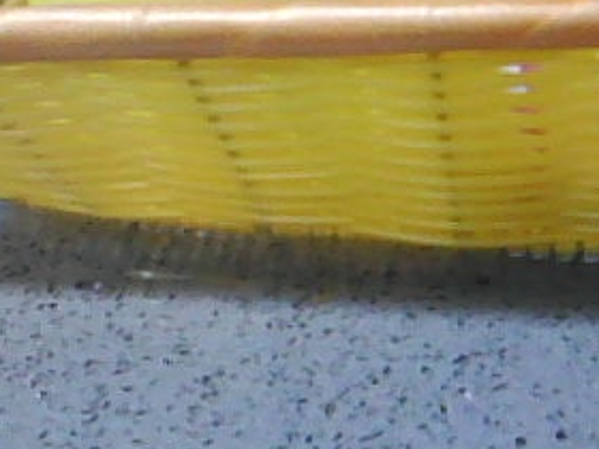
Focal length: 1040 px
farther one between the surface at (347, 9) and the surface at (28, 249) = surface at (28, 249)
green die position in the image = not in the image
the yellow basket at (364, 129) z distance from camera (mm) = 191
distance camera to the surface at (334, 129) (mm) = 193
